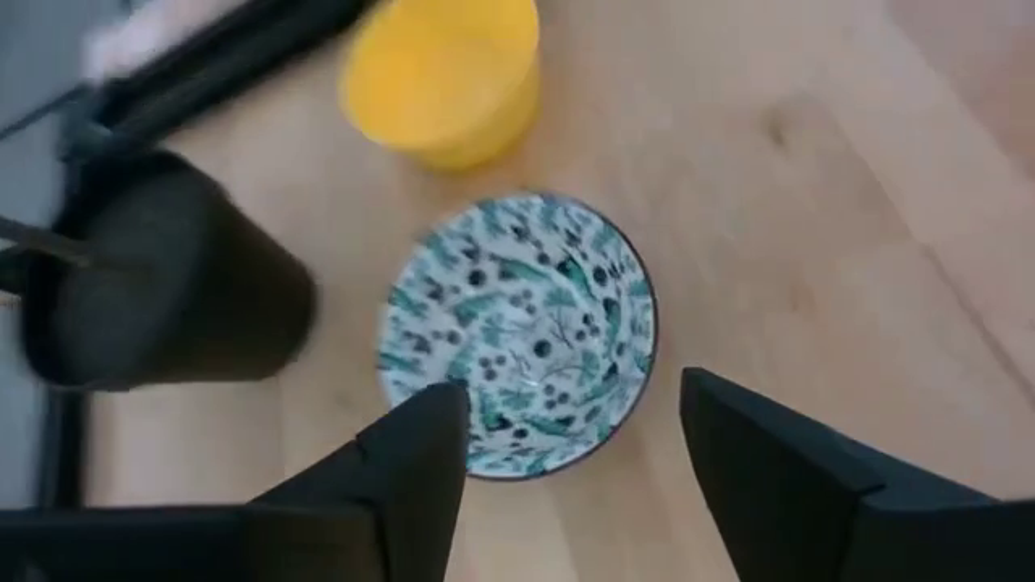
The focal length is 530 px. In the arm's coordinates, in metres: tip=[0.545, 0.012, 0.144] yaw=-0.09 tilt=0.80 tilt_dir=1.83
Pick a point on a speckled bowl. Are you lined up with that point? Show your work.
Speckled bowl: pixel (518, 337)
Where the gripper would land if lowered vertically: (652, 453)
Error right in the image ≈ -0.058 m
Error up in the image ≈ 0.057 m
Image right, in the arm's axes = (cos(yaw), sin(yaw)) = (cos(-0.09), sin(-0.09)) = (0.996, -0.090)
Image up, in the arm's axes = (-sin(yaw), cos(yaw)) = (0.090, 0.996)
Move = error right × image right + error up × image up = -0.058 × (0.996, -0.090) + 0.057 × (0.090, 0.996) = (-0.053, 0.062) m
Goal = tip + move = (0.545, 0.012) + (-0.053, 0.062) = (0.492, 0.074) m
Distance to move = √((-0.053)² + 0.062²) = 0.082 m
Lined up (within 0.02 m)? 0.082 ≥ 0.02, so no
